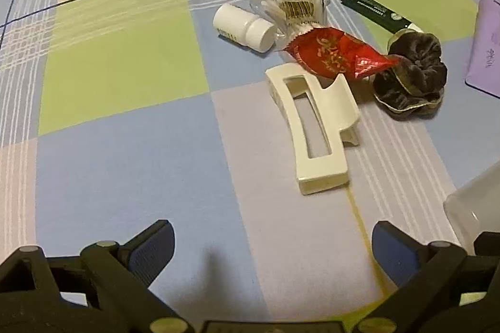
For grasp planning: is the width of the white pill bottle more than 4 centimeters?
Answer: No
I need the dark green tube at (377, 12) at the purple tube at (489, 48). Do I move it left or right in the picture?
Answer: Right
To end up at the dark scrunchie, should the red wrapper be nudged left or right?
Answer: Right
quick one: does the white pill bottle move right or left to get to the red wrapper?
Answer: Right
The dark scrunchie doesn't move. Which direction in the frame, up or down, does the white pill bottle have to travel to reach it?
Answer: Down
